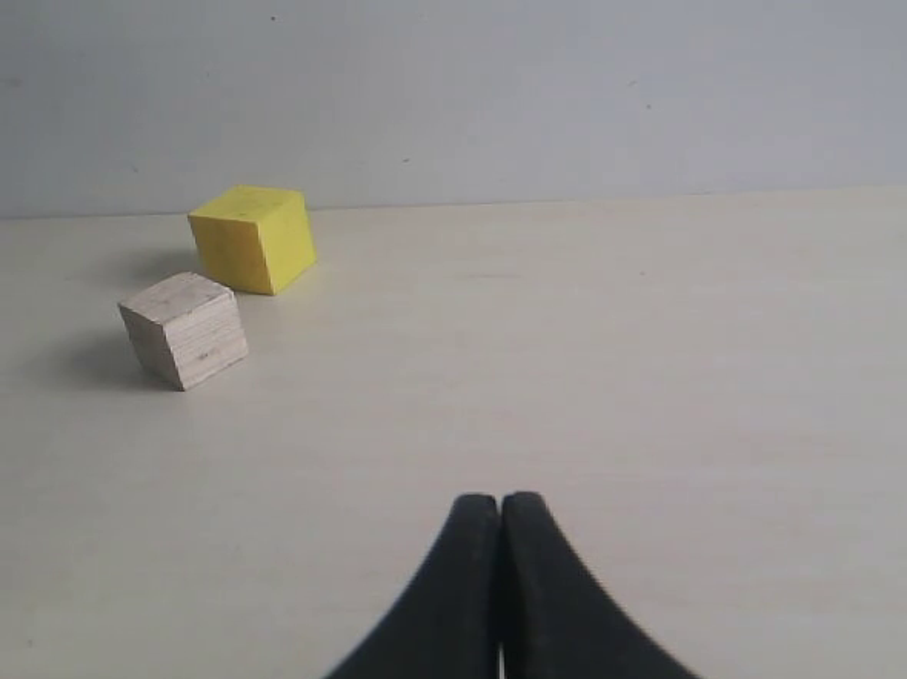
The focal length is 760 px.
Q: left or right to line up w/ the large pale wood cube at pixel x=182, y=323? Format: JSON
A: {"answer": "left"}
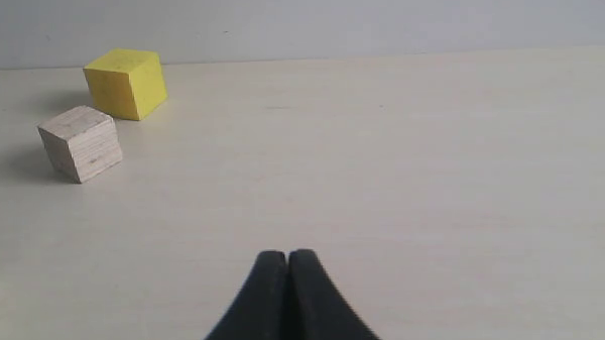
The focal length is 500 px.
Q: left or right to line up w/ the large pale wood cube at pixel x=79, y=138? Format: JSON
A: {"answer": "left"}
